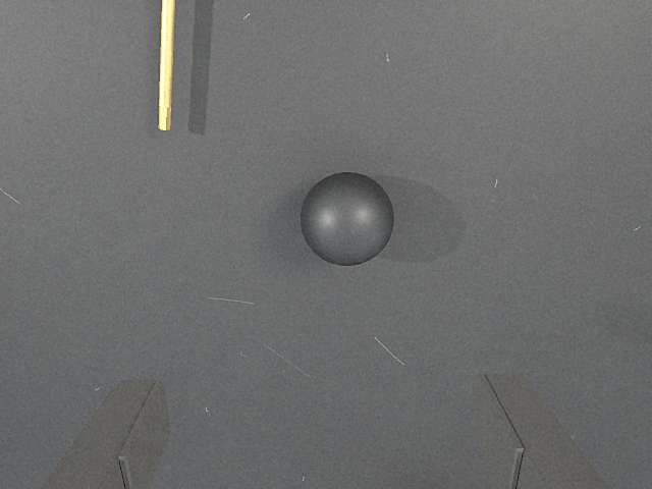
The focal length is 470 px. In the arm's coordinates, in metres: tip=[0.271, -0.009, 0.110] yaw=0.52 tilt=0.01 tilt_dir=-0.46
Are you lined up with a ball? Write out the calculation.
Ball: pixel (346, 218)
Spot straight below the gripper: (317, 231)
Error right in the image ≈ 0.012 m
Error up in the image ≈ 0.007 m
Image right, in the arm's axes = (cos(yaw), sin(yaw)) = (cos(0.52), sin(0.52)) = (0.868, 0.497)
Image up, in the arm's axes = (-sin(yaw), cos(yaw)) = (-0.497, 0.868)
Move = error right · image right + error up · image up = 0.012 · (0.868, 0.497) + 0.007 · (-0.497, 0.868) = (0.007, 0.012) m
Goal = tip + move = (0.271, -0.009) + (0.007, 0.012) = (0.278, 0.003) m
Distance to move = √(0.007² + 0.012²) = 0.014 m
Lined up (within 0.02 m)? 0.014 < 0.02, so yes
